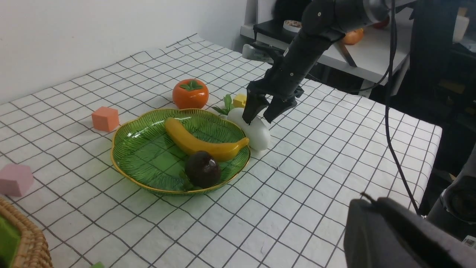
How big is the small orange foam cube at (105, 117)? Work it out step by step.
Physical span ≈ 4.8 cm
Edges: (103, 130), (107, 107)
Apparent span = sqrt((107 - 103)^2 + (130 - 107)^2) = 23 px
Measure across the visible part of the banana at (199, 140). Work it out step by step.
Physical span ≈ 14.7 cm
Edges: (167, 132), (238, 151)
Apparent span = sqrt((238 - 167)^2 + (151 - 132)^2) = 73 px
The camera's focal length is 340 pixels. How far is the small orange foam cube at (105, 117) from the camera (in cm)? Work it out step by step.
Distance = focal length * physical span / apparent span = 340 * 4.8 / 23 = 71.0 cm
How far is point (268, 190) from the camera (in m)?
0.622
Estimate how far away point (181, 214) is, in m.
0.547
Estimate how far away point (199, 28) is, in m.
1.172
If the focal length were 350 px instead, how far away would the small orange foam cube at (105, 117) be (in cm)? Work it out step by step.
Distance = focal length * physical span / apparent span = 350 * 4.8 / 23 = 73.0 cm
